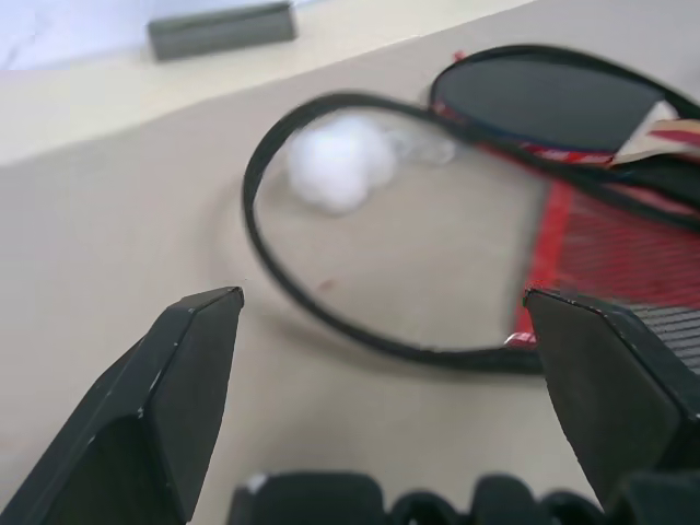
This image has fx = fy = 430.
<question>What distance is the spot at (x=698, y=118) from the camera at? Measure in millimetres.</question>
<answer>296 mm</answer>
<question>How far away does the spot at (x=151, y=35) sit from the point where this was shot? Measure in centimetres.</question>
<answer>46.3 cm</answer>
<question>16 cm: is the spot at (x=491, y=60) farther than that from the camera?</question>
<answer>yes</answer>
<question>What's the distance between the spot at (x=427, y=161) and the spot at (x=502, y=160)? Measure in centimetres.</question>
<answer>4.8 cm</answer>
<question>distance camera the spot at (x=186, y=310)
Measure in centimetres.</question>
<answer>7.7 cm</answer>
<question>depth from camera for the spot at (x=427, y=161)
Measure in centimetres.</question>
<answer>27.2 cm</answer>
